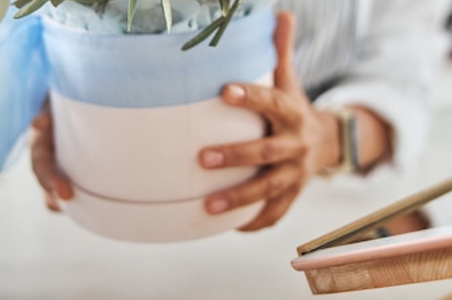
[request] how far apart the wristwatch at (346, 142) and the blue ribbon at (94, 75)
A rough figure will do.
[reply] 29 centimeters or so.
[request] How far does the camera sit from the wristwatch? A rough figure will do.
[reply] Roughly 114 centimeters.
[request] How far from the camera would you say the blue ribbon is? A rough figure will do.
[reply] Its depth is about 93 centimeters.
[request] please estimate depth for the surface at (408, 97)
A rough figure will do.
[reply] Estimated at 128 centimeters.
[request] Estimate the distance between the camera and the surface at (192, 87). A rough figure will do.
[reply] It's roughly 93 centimeters from the lens.
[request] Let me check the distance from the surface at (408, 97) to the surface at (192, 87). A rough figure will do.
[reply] 40 centimeters or so.
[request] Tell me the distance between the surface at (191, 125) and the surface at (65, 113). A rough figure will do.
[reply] About 10 centimeters, straight-line.
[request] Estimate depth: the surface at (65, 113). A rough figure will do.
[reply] Its depth is about 96 centimeters.
